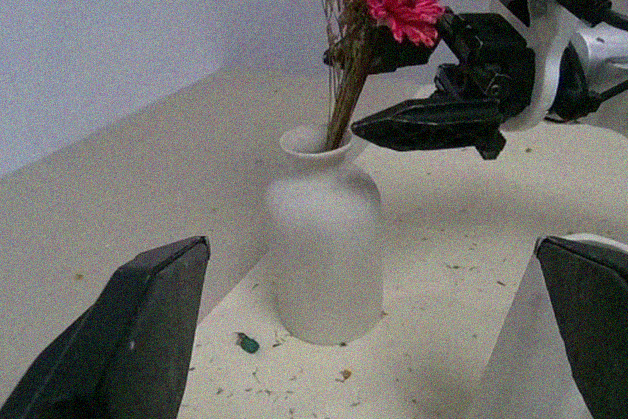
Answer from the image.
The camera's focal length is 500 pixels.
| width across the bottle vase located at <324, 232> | 7.3cm |
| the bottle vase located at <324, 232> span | 15.1cm |
